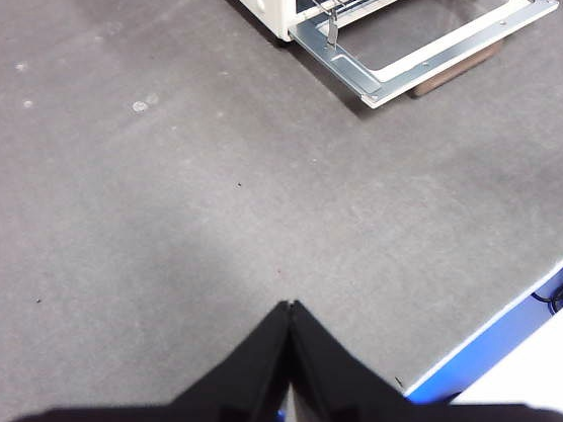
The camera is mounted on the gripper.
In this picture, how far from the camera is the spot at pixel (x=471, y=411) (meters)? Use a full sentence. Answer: The spot at pixel (x=471, y=411) is at a depth of 0.055 m.
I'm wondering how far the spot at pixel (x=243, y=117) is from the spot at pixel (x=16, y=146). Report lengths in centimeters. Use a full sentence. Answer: Measured in 3D, the distance from the spot at pixel (x=16, y=146) to the spot at pixel (x=243, y=117) is 25.9 cm.
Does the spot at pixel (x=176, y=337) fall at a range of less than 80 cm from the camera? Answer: yes
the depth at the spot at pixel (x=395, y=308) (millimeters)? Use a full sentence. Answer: The camera is separated from the spot at pixel (x=395, y=308) by 407 mm.
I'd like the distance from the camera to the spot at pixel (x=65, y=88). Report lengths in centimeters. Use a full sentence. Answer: The estimated depth of the spot at pixel (x=65, y=88) from the camera is 58.0 cm.
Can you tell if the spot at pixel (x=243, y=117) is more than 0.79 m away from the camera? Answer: no
